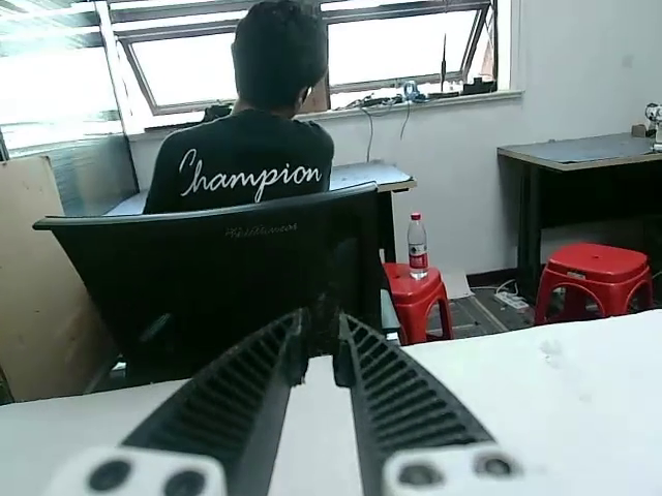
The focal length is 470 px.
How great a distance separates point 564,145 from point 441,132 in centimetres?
54.6

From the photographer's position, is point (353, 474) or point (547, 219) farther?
point (547, 219)

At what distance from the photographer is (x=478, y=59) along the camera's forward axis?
2.265 meters

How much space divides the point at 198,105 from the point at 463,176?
4.285 feet

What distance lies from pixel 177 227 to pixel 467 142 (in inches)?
71.90

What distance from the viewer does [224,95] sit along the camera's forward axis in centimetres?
220.6

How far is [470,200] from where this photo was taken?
2290 mm

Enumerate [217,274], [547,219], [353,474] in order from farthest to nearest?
1. [547,219]
2. [217,274]
3. [353,474]

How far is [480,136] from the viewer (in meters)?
2.205

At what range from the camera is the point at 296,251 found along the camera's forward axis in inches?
26.94

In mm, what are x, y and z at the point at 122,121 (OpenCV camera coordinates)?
(-970, -570, 2099)

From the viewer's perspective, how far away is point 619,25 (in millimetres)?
2114

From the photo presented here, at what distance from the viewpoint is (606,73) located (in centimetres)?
217.3

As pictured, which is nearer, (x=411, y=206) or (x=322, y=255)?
(x=322, y=255)

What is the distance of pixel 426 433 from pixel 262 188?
30.90 inches

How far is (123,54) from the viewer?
208.7 cm

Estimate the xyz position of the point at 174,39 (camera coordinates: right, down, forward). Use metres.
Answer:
(-0.742, -0.941, 2.110)

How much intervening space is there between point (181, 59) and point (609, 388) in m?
2.189

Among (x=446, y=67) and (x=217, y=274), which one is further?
(x=446, y=67)

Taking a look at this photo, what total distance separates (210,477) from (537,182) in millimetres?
2263

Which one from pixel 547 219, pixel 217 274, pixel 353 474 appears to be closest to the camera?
pixel 353 474

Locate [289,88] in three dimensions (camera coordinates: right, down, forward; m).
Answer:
(-0.093, -0.300, 0.875)

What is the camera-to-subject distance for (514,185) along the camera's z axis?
2.288 meters
